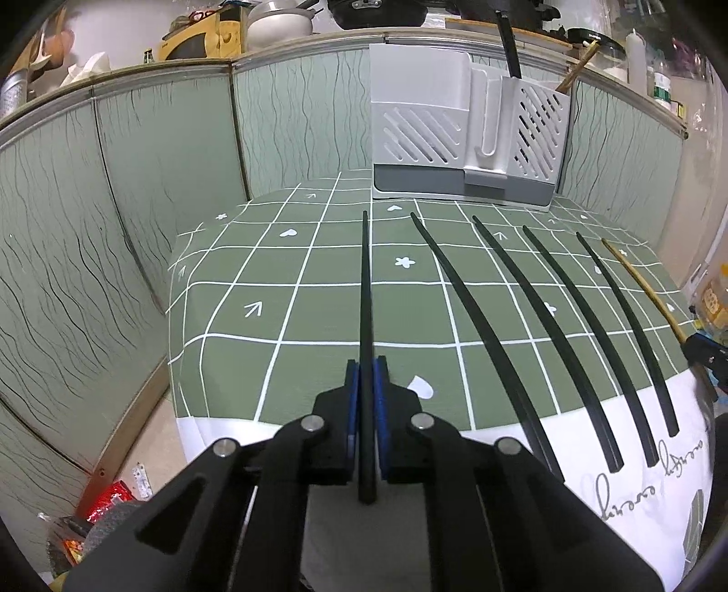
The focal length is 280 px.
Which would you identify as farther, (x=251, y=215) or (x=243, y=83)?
(x=243, y=83)

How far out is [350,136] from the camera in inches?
24.57

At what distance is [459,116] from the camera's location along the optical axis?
0.235 metres

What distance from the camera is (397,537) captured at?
0.238ft

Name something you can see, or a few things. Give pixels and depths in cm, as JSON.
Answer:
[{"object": "glossy black chopstick", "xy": [365, 292], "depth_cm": 17.7}]

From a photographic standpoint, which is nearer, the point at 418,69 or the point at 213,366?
the point at 213,366

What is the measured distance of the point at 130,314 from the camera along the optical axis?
46.3cm

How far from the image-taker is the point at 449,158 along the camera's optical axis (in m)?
0.268

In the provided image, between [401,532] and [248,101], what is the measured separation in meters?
0.906

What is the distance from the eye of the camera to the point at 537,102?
208mm

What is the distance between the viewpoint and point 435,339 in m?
0.147

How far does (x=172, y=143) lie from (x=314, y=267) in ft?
2.004

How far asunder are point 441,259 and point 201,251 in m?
0.209

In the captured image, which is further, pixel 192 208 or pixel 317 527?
pixel 192 208

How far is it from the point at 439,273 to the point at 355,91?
1.995ft

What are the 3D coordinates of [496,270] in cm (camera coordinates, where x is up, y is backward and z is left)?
(2.4, -19.3, -9.9)

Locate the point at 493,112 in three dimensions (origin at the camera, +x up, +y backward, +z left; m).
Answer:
(0.206, -0.230, -0.142)

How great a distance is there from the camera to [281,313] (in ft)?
0.540
